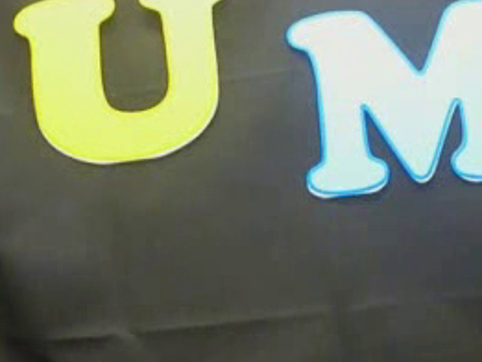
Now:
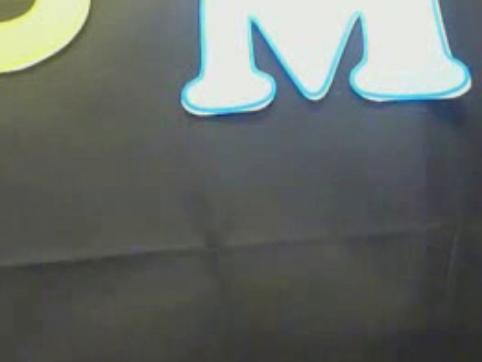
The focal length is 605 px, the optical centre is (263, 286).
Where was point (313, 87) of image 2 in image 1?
[420, 171]
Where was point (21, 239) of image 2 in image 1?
[173, 304]
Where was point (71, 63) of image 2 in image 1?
[205, 149]
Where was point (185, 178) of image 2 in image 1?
[313, 251]
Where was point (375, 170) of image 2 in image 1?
[475, 241]
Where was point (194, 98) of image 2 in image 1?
[319, 183]
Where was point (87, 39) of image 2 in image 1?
[218, 126]
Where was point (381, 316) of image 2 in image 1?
[481, 361]
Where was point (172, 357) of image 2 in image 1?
out of view
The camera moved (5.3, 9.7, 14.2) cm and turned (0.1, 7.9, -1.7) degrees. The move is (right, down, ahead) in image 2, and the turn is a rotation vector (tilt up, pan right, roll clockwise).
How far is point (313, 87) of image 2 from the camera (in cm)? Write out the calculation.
Match in image 1: (420, 171)
Lens distortion: too large to triangulate
Depth by eye ≈ 71.3 cm
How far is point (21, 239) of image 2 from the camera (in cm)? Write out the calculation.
Match in image 1: (173, 304)
Lens distortion: too large to triangulate
Depth by eye ≈ 72.9 cm
